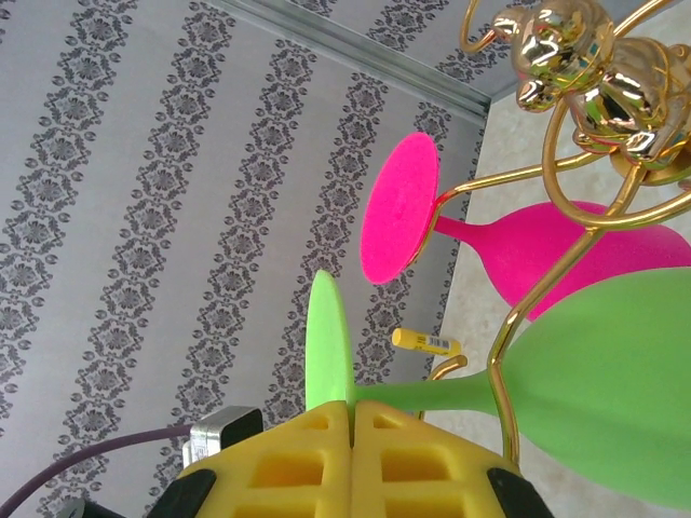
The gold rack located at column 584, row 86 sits 9.9 cm from the camera.
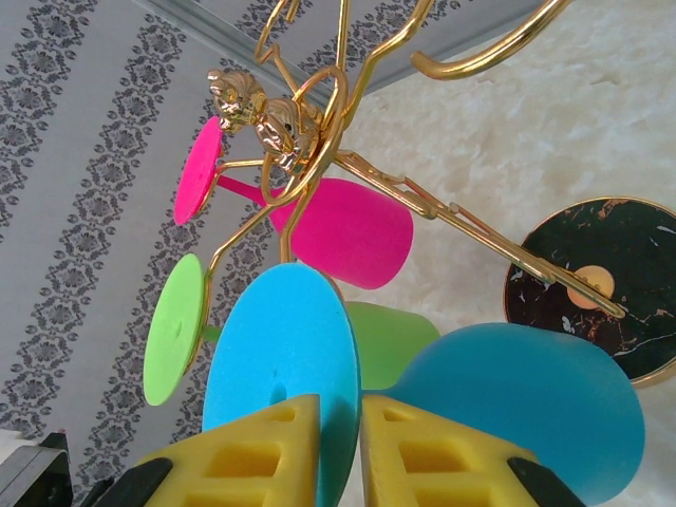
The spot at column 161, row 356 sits 21.0 cm from the camera.
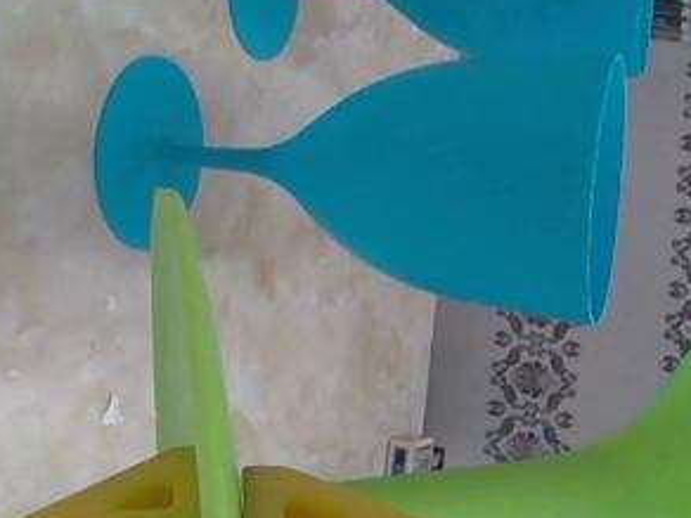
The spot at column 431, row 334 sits 77.6 cm from the camera.
